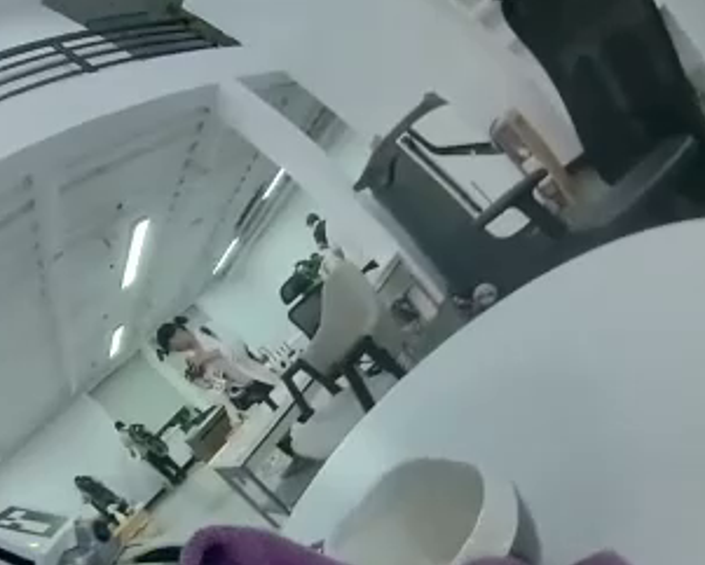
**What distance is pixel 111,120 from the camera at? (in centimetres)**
It's 193.4cm away.

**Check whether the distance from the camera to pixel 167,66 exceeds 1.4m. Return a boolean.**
true

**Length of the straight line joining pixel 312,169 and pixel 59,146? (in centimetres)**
Roughly 179.0cm in a straight line.

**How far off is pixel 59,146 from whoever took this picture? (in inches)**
64.7in or so.

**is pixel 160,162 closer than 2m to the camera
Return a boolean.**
false

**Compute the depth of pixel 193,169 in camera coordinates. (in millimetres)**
About 3958mm.

